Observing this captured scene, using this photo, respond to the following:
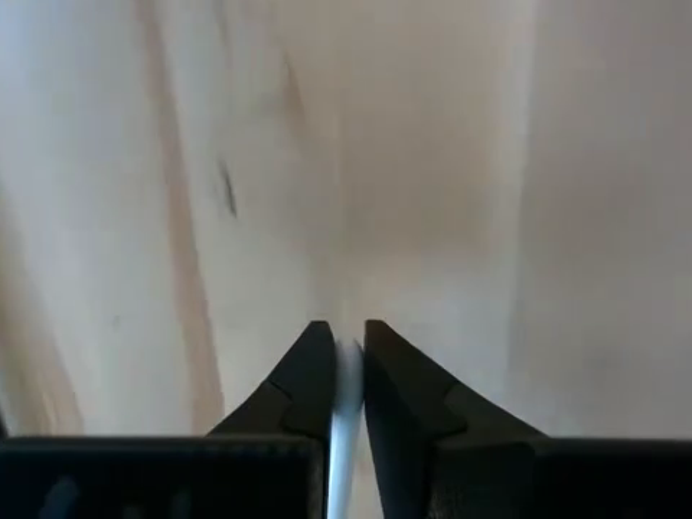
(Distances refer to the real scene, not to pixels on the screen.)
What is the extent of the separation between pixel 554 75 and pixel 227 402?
0.13 meters

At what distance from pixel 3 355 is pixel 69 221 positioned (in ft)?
0.21

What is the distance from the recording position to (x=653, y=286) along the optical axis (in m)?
0.12

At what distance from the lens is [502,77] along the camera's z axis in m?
0.10

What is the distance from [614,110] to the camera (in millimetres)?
103

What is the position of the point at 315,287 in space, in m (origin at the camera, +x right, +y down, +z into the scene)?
(-0.009, 0.008, 0.127)

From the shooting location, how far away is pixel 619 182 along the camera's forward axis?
10.8cm

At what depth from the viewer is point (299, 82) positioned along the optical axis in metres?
0.11

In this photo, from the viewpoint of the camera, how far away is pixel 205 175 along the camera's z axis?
11.9 centimetres

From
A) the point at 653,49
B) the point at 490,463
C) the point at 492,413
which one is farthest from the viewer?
the point at 653,49

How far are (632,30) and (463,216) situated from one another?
4.9 centimetres

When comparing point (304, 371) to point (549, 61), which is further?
point (549, 61)

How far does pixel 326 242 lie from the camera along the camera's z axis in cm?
12.2

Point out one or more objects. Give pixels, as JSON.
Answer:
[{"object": "thin pale-handled utensil", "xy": [342, 418]}]

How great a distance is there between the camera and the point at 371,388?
8.4cm

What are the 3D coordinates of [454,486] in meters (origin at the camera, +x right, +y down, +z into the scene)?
(0.012, 0.026, 0.053)

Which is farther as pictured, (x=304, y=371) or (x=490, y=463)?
(x=304, y=371)
